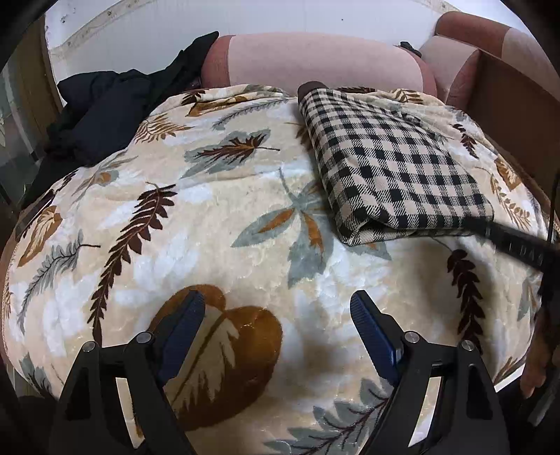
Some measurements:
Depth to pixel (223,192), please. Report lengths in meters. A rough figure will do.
0.25 m
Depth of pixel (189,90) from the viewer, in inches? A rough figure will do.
20 in
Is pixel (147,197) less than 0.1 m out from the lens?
no
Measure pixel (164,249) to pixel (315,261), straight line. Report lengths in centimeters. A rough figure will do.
15 cm
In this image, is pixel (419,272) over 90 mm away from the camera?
yes
